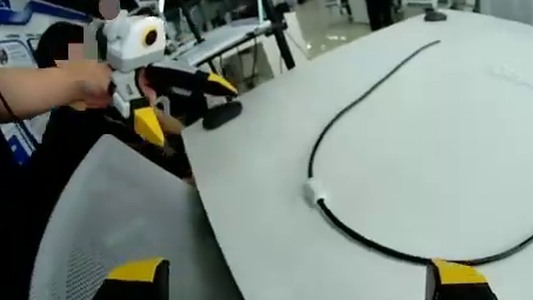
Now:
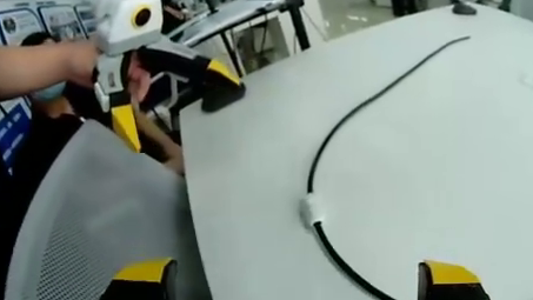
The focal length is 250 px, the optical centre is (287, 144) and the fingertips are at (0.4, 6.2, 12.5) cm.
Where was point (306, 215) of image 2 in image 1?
[310, 197]
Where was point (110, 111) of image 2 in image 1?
[131, 114]
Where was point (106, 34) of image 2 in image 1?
[118, 53]
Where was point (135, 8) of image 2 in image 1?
[145, 30]
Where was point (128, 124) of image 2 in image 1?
[153, 122]
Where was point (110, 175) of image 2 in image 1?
[128, 186]
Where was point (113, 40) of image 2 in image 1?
[126, 58]
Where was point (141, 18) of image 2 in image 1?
[150, 38]
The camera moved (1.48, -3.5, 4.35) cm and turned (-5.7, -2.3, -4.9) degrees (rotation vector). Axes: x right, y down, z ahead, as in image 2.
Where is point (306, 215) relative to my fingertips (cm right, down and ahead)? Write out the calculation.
Same point in image 1: (310, 197)
Lens distortion: small
Corrected for the turn = (310, 197) rotated by (5.7, 2.3, 4.9) degrees = (316, 174)
Disparity in y = 174 − 215 = -41 px
Pixels from centre = 174 − 144 = 30 px
Depth = (focal length × move down − pixels from centre × move ahead) / disparity = (250 × (-3.5) − 30 × 4.35) / (-41) = (-875 − 130.5) / (-41) = -1005.5 / (-41) = 24.5 cm
Right of the camera ≈ 1.8 cm
Down from the camera ≈ 7.2 cm
Offset = (right, down, depth) − fingertips = (1.8, 7.2, 24.5) − (0.4, 6.2, 12.5) = (1.4, 1.0, 12.0) cm
Would the fingertips close on that exact spot? no
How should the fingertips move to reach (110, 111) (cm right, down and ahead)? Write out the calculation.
Same point in image 1: (131, 114)
Lens distortion: too large to triangulate
Depth ≈ 17.8 cm
Right of the camera ≈ -15.7 cm
Down from the camera ≈ -3.0 cm
Offset = (right, down, depth) − fingertips = (-15.7, -3.0, 17.8) − (0.4, 6.2, 12.5) = (-16.1, -9.2, 5.3) cm
Would the fingertips close on that exact spot? no
